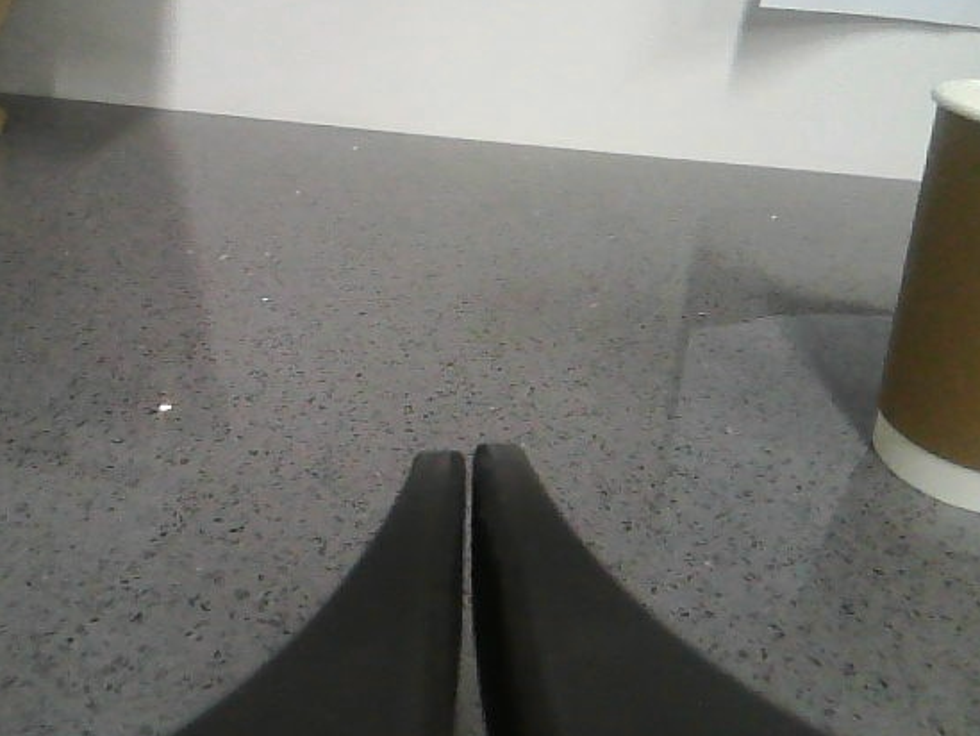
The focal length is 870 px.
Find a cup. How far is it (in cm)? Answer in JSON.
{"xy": [964, 427], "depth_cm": 28.7}
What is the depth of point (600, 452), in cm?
30.0
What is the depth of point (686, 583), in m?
0.25
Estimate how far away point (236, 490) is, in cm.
26.8
